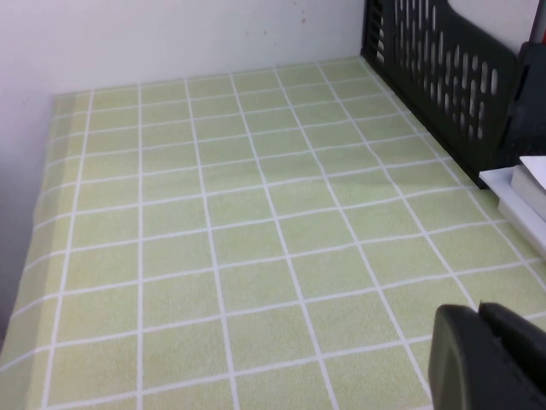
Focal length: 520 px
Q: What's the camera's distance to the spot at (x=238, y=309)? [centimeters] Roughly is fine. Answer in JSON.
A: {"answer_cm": 32}
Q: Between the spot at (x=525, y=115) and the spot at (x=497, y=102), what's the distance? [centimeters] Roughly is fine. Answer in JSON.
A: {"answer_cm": 2}
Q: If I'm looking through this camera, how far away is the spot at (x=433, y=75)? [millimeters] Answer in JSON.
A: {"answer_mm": 456}
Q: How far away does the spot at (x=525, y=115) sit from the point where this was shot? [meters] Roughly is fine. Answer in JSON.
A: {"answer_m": 0.36}
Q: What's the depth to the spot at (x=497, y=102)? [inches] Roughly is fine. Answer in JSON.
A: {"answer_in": 15}
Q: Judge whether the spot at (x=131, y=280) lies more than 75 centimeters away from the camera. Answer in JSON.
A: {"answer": false}
